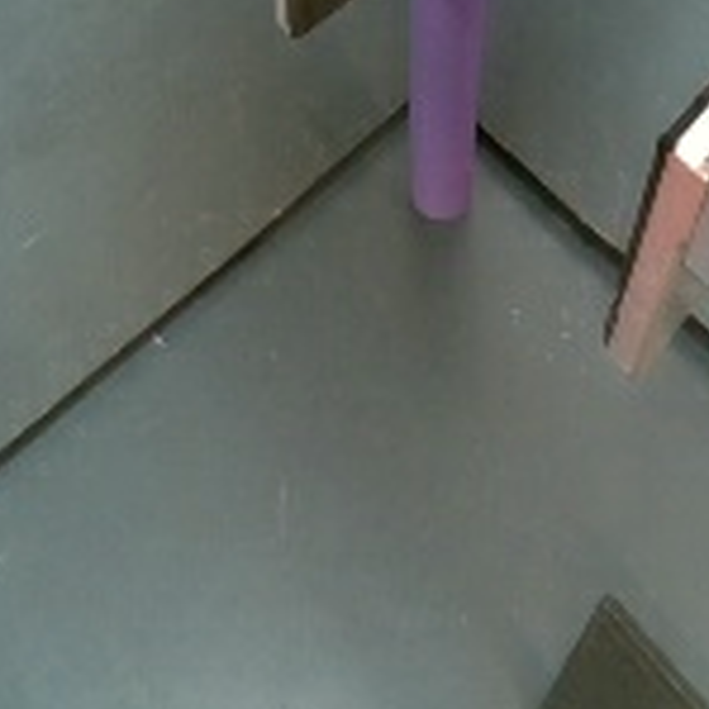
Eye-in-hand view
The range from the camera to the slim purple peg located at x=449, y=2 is 29.0 cm.
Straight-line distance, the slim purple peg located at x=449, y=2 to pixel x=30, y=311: 20.0 cm.
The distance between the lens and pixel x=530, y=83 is 36.9 cm.
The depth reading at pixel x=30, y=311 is 32.5 cm.
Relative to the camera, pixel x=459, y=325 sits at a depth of 34.6 cm.
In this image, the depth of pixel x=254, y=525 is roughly 31.1 cm.
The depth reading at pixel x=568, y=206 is 35.9 cm.
